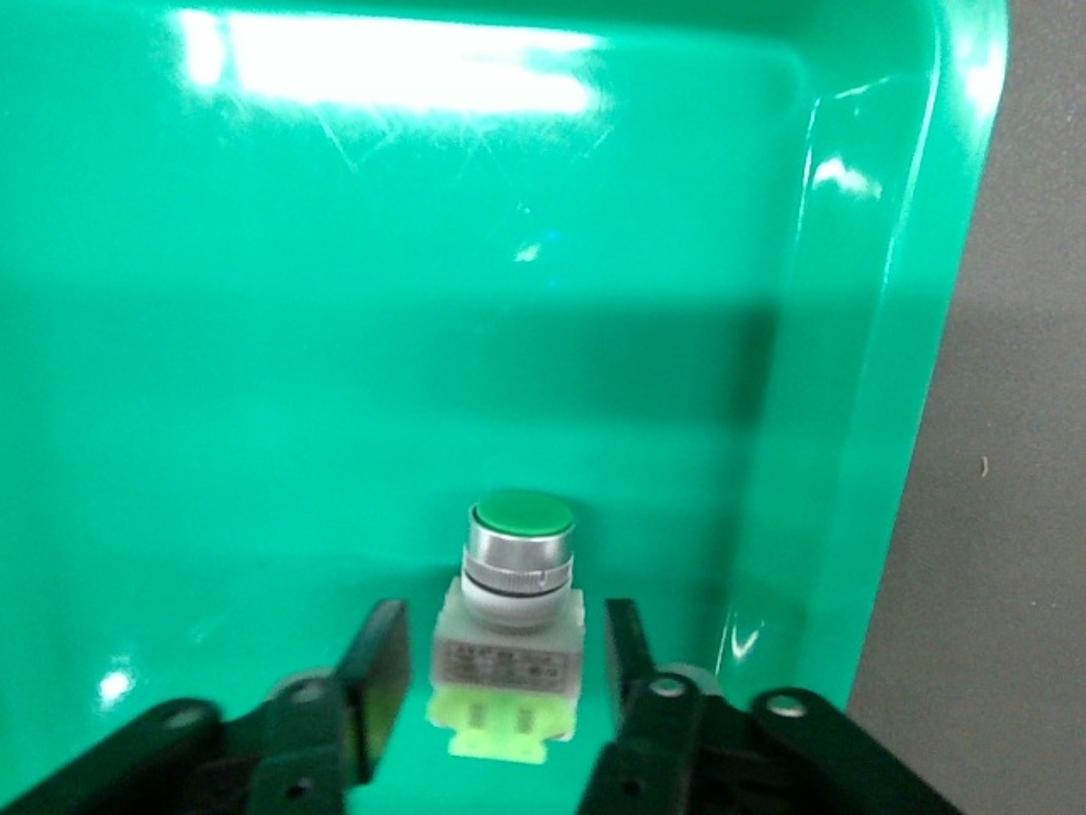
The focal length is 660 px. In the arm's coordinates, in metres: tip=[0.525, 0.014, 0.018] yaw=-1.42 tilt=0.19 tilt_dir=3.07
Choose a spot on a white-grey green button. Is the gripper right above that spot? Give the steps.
White-grey green button: at (509, 635)
Going straight down, the gripper lands at: (506, 663)
Gap right in the picture ~ 0.002 m
Gap up in the picture ~ 0.013 m
Picture right, in the arm's axes = (cos(yaw), sin(yaw)) = (cos(-1.42), sin(-1.42)) = (0.150, -0.989)
Picture up, in the arm's axes = (-sin(yaw), cos(yaw)) = (0.989, 0.150)
Move = gap right * picture right + gap up * picture up = 0.002 * (0.150, -0.989) + 0.013 * (0.989, 0.150) = (0.013, 0.000) m
New position = tip + move = (0.525, 0.014) + (0.013, 0.000) = (0.538, 0.014) m
Distance to move = sqrt(0.013**2 + 0.000**2) = 0.013 m
Lined up (within 0.02 m)? 0.013 < 0.02, so yes
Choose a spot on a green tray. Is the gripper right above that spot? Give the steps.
Green tray: at (340, 255)
Going straight down, the gripper lands at: (506, 663)
Gap right in the picture ~ -0.039 m
Gap up in the picture ~ 0.099 m
Picture right, in the arm's axes = (cos(yaw), sin(yaw)) = (cos(-1.42), sin(-1.42)) = (0.150, -0.989)
Picture up, in the arm's axes = (-sin(yaw), cos(yaw)) = (0.989, 0.150)
Move = gap right * picture right + gap up * picture up = -0.039 * (0.150, -0.989) + 0.099 * (0.989, 0.150) = (0.092, 0.053) m
New position = tip + move = (0.525, 0.014) + (0.092, 0.053) = (0.617, 0.067) m
Distance to move = sqrt(0.092**2 + 0.053**2) = 0.106 m
Lined up (within 0.02 m)? 0.106 >= 0.02, so no
